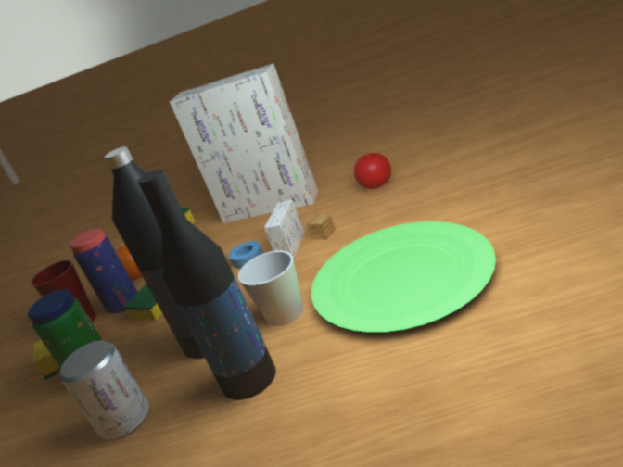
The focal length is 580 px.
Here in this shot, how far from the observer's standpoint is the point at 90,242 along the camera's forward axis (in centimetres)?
96.1

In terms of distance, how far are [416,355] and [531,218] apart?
313mm

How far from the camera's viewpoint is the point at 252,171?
1147 mm

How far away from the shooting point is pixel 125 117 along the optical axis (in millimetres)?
2589

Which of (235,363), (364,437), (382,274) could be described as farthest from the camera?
(382,274)

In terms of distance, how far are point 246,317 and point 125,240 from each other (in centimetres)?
19.5

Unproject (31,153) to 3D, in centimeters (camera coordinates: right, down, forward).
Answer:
(-127.2, -36.4, 259.2)

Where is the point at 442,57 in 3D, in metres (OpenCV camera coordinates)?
(0.387, -0.520, 1.755)

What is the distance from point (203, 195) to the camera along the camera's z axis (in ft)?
4.616

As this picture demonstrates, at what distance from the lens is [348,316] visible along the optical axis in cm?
79.1

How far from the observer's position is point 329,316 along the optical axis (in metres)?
0.801

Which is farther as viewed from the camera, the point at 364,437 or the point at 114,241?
the point at 114,241

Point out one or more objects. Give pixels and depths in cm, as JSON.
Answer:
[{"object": "jar", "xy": [103, 270], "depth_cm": 98.2}, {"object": "box", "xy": [246, 144], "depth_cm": 111.7}, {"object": "cup", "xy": [276, 291], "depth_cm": 80.3}]

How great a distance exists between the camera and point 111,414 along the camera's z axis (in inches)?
28.17

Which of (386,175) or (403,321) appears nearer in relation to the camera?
(403,321)

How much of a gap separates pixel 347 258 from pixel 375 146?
470mm

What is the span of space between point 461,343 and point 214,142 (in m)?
0.640

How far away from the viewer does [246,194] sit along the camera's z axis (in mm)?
1176
